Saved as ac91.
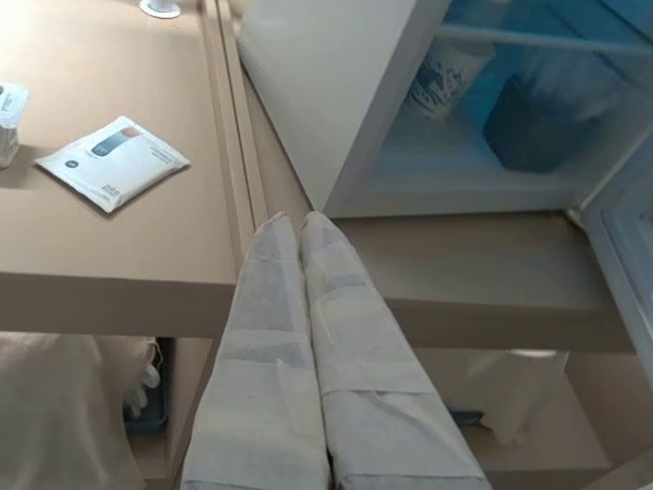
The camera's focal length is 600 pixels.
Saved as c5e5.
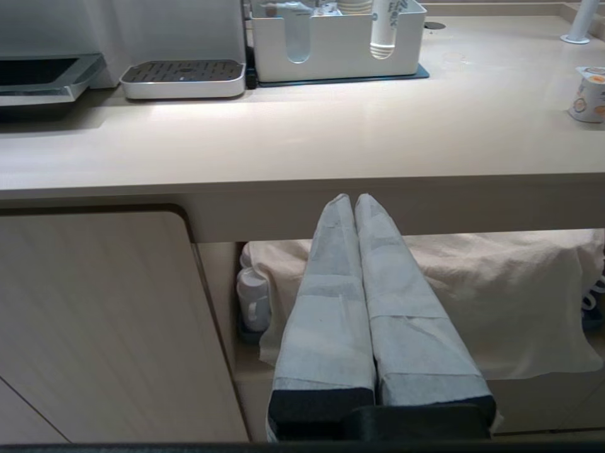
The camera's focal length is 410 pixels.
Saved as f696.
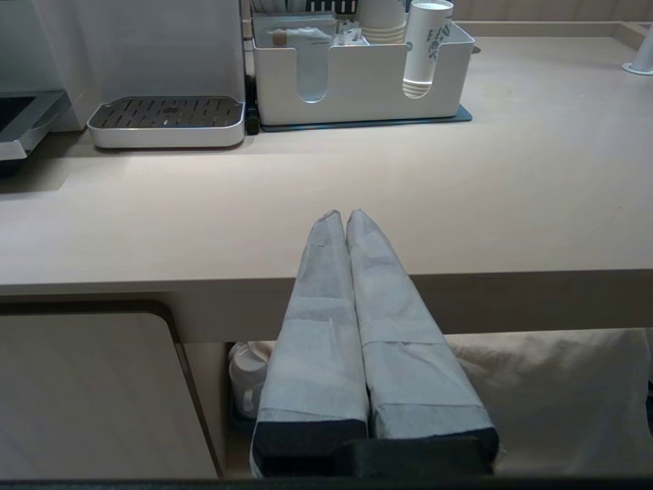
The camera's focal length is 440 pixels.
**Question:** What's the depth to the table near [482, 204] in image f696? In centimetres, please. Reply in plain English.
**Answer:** The camera is 48.4 cm from the table near [482, 204] in image f696.

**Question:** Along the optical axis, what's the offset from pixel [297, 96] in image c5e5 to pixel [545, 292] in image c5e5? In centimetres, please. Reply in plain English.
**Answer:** 13.7 cm more distance.

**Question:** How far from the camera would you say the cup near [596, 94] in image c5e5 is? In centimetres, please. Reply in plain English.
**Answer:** Roughly 55.4 cm from the viewpoint.

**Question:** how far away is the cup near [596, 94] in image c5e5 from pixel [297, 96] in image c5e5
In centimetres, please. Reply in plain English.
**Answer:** I get 43.2 cm.

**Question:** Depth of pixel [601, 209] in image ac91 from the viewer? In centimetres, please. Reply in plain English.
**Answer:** I'd say 73.0 cm.

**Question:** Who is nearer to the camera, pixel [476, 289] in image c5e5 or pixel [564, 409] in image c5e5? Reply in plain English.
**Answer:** Pixel [476, 289] in image c5e5, by the look of it.

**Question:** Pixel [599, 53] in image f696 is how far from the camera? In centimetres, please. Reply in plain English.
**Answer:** Looks like 87.2 cm.

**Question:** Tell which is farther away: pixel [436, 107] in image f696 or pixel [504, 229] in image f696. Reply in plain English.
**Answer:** Pixel [436, 107] in image f696 is farther.

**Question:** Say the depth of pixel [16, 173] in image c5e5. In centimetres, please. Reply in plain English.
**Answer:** The camera is 50.9 cm from pixel [16, 173] in image c5e5.

